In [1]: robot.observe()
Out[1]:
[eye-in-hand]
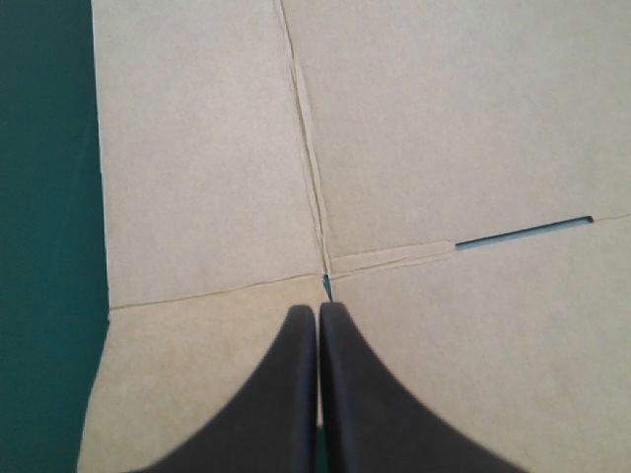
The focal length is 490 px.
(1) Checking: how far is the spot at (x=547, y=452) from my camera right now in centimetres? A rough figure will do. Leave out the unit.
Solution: 18
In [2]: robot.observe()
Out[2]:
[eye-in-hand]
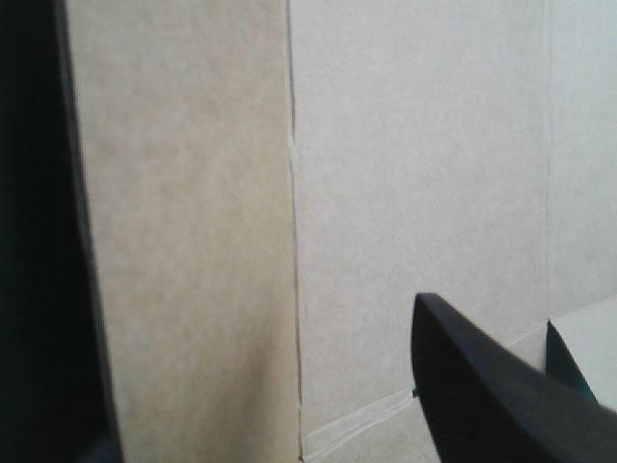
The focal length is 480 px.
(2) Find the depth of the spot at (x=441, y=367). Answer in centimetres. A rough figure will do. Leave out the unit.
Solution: 10
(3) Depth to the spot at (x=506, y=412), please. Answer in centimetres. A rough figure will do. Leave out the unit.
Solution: 7
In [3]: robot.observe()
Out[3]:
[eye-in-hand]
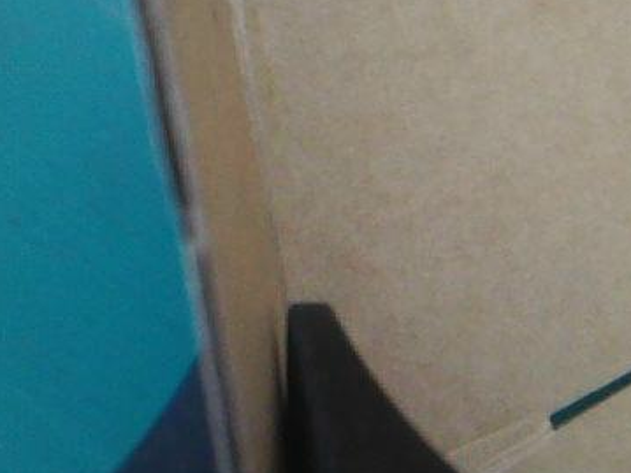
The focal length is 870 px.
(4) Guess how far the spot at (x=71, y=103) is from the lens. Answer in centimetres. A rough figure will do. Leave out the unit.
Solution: 30
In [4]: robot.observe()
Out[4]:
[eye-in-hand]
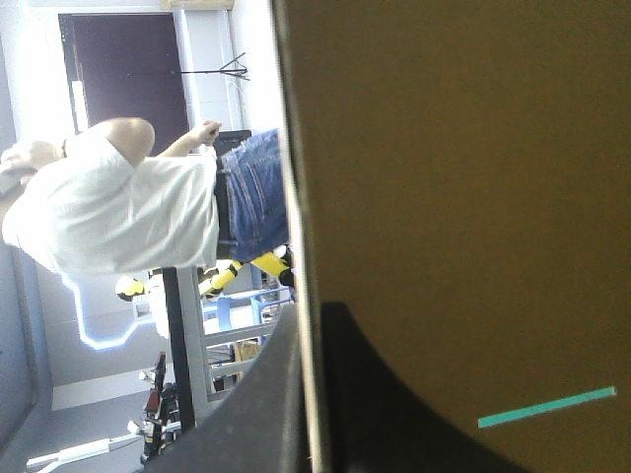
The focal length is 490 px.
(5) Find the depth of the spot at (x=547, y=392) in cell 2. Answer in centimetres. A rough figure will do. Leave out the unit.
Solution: 7
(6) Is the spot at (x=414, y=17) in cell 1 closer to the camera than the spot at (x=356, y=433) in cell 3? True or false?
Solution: false
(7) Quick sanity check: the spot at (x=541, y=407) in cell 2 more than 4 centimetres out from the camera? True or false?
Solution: true
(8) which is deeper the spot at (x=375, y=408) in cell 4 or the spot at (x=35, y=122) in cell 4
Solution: spot at (x=35, y=122) in cell 4
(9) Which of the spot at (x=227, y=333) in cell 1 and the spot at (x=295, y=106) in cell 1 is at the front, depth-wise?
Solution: spot at (x=227, y=333) in cell 1
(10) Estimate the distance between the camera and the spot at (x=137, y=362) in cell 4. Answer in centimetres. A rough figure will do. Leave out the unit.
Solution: 477
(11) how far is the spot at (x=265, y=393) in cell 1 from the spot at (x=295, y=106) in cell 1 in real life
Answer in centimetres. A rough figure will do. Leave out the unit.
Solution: 19
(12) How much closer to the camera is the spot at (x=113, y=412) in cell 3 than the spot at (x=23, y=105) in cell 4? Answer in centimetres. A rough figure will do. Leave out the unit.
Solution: 389
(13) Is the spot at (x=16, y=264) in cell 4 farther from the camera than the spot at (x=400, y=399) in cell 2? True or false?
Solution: true
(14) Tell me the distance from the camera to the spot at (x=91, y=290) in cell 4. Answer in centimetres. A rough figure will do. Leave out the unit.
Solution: 463
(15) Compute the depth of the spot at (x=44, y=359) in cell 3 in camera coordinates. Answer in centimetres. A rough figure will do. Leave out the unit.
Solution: 33
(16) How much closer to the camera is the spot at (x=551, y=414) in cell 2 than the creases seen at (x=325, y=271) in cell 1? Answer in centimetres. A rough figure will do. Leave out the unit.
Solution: 14
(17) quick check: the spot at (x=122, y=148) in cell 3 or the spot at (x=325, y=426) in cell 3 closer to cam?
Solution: spot at (x=325, y=426) in cell 3
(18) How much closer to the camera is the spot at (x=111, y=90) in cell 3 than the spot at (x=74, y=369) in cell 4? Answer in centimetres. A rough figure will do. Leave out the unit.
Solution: 432
